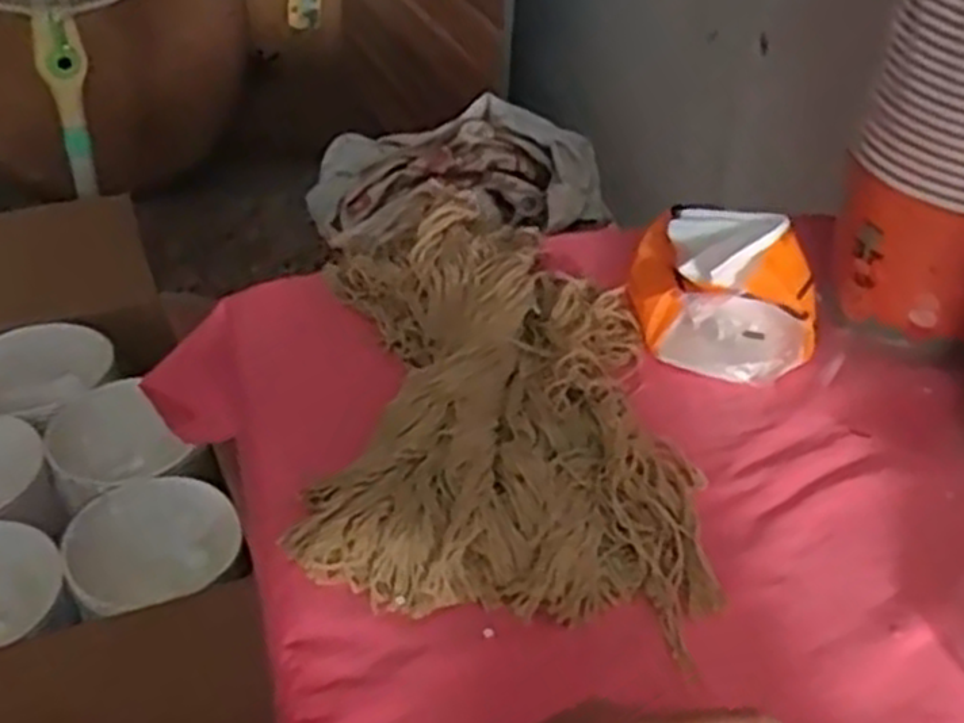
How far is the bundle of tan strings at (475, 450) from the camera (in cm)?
65.4
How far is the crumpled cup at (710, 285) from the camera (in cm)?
72.8
